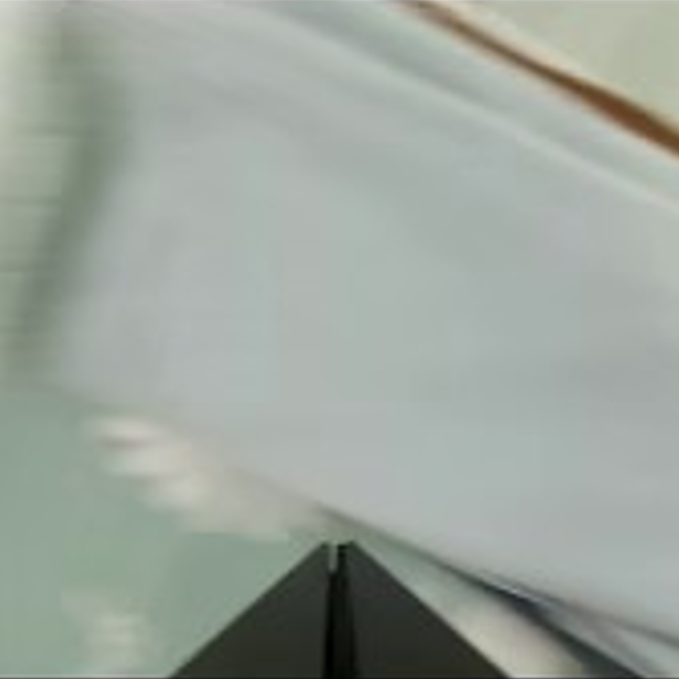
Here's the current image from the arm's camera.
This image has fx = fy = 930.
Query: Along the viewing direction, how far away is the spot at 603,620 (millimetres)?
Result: 436 mm
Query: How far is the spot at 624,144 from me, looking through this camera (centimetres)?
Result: 41.2 cm
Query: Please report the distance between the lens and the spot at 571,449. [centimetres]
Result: 42.8 cm
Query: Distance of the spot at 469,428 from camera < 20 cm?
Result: no
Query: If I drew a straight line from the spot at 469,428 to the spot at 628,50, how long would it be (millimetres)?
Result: 179 mm
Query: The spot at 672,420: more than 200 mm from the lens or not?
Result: yes
